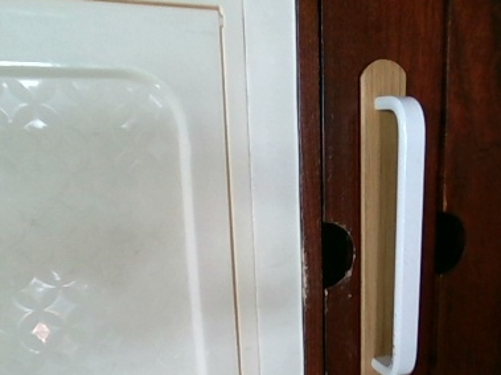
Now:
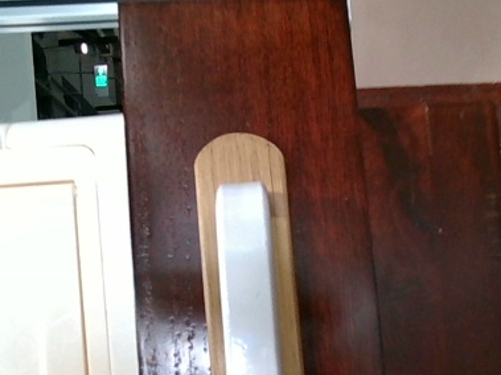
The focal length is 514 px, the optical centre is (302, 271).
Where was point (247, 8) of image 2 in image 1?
out of view
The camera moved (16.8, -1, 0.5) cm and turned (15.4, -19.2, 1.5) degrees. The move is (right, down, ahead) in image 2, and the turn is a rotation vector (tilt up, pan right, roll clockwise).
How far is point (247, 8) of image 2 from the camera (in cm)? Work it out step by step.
In image 1: out of view, so can't triangulate
Depth by eye ~ 17.4 cm
